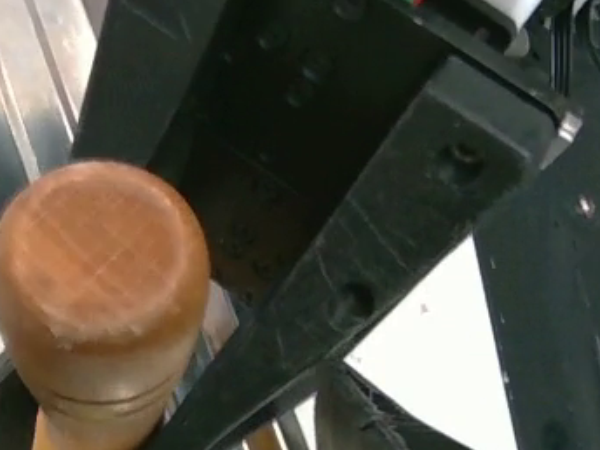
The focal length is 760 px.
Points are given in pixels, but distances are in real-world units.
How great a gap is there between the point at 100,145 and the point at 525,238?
0.301 metres

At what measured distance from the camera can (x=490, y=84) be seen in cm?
12.9

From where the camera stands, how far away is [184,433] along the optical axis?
0.473 feet

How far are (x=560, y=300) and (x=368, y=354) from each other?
0.120 m

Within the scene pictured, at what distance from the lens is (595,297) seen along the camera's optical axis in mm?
408

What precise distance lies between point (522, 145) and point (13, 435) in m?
0.094

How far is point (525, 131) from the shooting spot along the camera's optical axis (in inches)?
4.93

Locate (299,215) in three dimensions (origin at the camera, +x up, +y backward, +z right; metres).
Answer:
(0.002, -0.170, -0.001)

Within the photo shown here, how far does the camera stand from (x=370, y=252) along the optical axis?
0.136 metres

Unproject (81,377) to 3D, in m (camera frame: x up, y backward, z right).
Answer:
(-0.019, -0.089, -0.027)

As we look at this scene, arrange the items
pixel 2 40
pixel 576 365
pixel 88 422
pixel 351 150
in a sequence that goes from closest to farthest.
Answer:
pixel 88 422 → pixel 351 150 → pixel 2 40 → pixel 576 365

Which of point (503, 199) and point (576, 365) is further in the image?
point (576, 365)

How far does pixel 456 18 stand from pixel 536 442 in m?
0.268

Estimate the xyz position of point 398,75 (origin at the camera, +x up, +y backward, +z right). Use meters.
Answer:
(0.026, -0.138, 0.017)

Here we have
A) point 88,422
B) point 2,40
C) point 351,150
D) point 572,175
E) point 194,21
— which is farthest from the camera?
point 572,175

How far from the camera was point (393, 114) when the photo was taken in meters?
0.143

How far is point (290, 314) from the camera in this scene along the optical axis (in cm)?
14.2

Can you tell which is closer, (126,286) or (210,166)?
(126,286)

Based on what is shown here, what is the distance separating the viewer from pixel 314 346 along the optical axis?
143 millimetres

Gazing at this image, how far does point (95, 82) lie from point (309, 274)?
0.175ft

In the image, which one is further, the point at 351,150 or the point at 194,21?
the point at 351,150

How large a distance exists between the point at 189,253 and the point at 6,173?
22.2cm

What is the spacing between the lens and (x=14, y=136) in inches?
11.62
